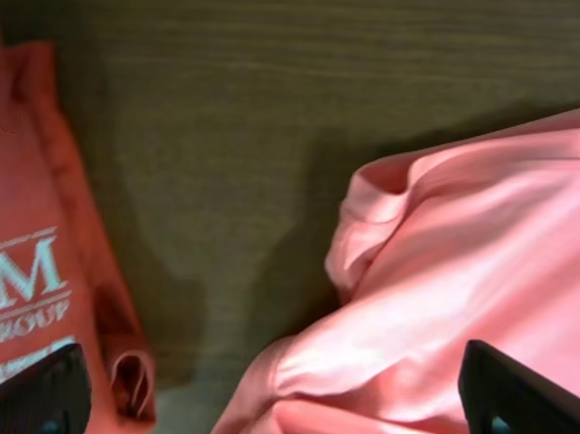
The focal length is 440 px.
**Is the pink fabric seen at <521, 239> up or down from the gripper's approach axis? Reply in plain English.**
In the tool frame, pointing straight at the pink fabric seen at <521, 239> requires the gripper to move down.

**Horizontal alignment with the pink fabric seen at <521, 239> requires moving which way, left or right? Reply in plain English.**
To reach the pink fabric seen at <521, 239>, the hand has to go right.

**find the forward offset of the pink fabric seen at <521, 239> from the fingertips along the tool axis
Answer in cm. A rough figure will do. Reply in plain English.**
The approach depth from the fingertips to the pink fabric seen at <521, 239> is about 11 cm.

